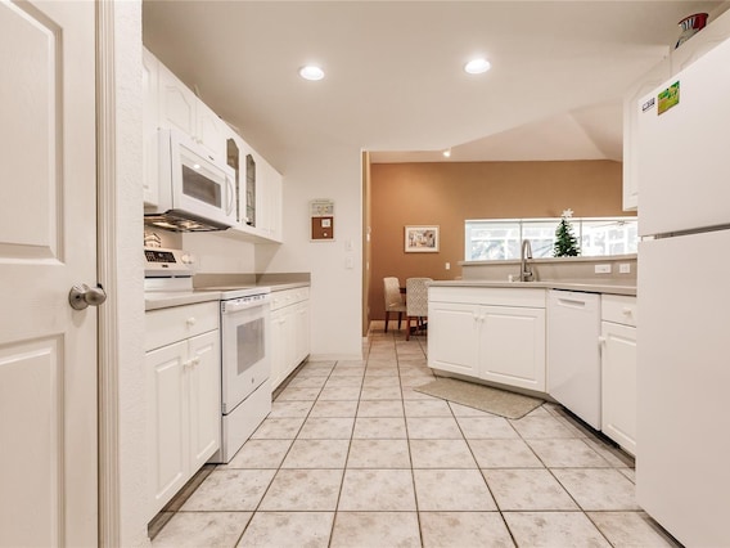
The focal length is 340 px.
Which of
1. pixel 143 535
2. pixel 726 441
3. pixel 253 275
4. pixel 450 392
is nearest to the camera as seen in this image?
pixel 726 441

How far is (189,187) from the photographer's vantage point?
185cm

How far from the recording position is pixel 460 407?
2.40 m

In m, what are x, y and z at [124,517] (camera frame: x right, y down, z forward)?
(-0.72, 0.73, 1.02)

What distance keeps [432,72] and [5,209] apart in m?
2.34

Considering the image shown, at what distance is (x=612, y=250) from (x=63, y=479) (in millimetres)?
7796

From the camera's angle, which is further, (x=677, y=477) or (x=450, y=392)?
(x=450, y=392)

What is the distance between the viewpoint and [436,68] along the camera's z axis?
7.40 ft

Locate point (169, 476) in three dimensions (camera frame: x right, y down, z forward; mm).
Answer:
(-735, 759, 1280)

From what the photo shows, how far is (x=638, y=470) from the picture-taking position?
4.17 feet

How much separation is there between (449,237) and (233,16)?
202 inches

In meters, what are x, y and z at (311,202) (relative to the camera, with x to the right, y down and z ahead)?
(-0.58, -0.78, 3.69)

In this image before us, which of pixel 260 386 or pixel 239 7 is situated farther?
pixel 260 386

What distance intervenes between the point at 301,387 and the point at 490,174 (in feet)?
17.5

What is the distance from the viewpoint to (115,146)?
998 mm

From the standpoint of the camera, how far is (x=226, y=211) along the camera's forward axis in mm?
2251

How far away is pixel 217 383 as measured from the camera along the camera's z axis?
1.64 m

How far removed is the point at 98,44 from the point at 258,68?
1493 millimetres

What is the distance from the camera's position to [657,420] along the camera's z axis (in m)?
1.16

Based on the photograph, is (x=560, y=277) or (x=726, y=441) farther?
(x=560, y=277)

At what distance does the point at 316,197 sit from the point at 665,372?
3.21 meters

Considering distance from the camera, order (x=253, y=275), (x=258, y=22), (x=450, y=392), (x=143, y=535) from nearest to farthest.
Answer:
(x=143, y=535), (x=258, y=22), (x=450, y=392), (x=253, y=275)

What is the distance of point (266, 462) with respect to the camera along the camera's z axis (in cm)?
169
